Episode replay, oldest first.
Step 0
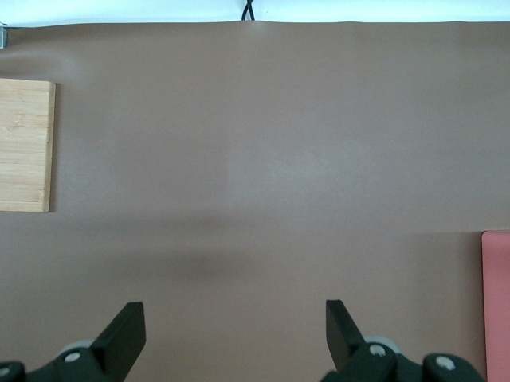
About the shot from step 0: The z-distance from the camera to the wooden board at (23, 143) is 549mm.
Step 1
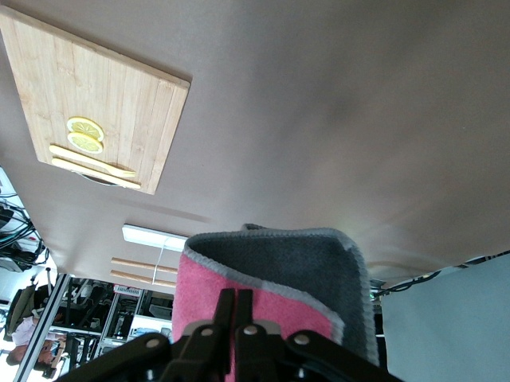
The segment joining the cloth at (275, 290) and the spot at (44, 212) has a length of 931mm.
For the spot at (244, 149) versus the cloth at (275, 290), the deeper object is the spot at (244, 149).
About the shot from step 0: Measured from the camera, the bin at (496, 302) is 525mm away.
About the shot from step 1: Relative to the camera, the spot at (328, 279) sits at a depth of 196mm.
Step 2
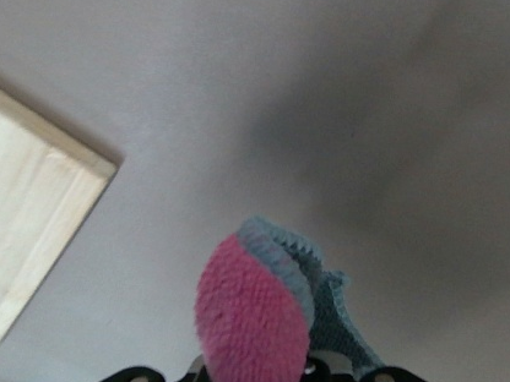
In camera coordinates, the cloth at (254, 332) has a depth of 106mm.
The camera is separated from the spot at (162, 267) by 396mm.
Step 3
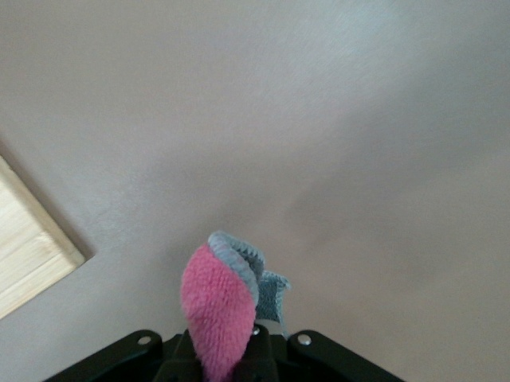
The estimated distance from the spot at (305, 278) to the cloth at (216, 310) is 182mm.
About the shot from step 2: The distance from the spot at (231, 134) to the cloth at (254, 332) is 202mm.
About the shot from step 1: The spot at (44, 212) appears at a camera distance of 864mm.
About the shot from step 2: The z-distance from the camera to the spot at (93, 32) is 277mm.
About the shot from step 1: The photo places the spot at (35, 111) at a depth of 500mm.
